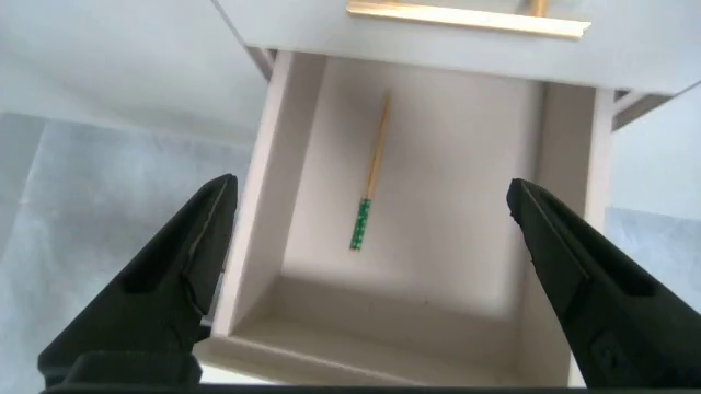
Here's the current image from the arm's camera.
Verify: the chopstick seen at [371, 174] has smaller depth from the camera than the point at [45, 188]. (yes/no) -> Yes.
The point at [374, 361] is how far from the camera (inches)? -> 15.7 inches.
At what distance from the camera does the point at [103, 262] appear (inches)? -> 39.4 inches.
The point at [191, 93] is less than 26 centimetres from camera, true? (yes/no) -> No.
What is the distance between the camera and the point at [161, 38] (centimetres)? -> 35.3 centimetres.
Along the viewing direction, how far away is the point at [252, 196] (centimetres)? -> 37.7 centimetres.
